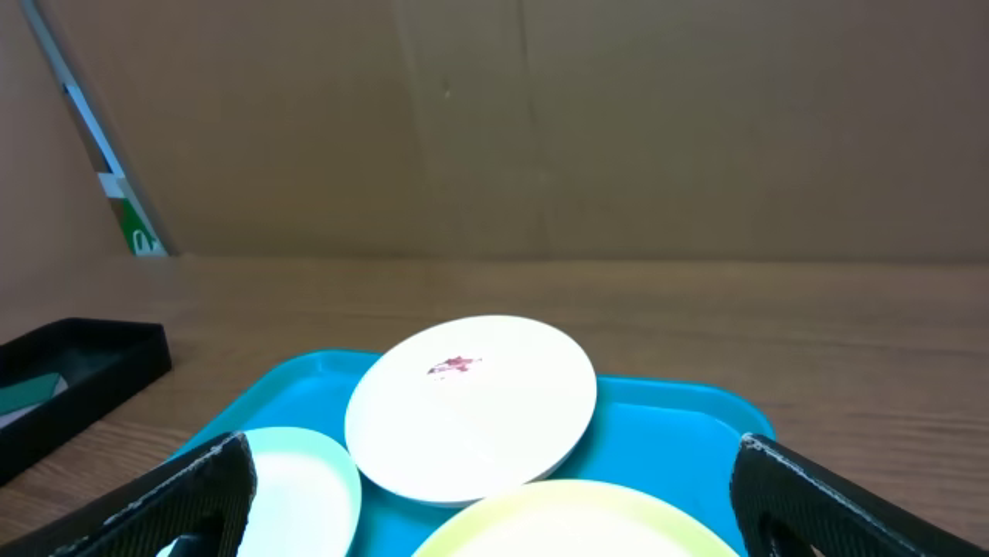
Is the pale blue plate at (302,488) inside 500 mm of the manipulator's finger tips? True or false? true
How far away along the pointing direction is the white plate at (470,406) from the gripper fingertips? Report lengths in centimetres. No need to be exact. 25 cm
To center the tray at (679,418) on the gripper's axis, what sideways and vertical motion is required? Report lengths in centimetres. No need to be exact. 13 cm right, 17 cm down
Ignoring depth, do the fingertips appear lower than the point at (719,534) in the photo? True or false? false
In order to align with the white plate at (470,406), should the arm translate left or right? left
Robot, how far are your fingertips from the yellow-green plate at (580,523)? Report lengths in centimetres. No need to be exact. 22 cm
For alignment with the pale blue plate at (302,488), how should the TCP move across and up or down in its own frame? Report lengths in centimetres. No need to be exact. 13 cm left, 20 cm down
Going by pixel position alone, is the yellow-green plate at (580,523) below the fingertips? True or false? true
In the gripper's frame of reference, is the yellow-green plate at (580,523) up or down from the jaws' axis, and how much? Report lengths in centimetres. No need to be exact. 17 cm down
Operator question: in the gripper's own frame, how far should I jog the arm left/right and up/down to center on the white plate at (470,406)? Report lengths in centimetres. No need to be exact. 2 cm left, 19 cm down
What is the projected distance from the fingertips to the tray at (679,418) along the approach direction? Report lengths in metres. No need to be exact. 0.21 m
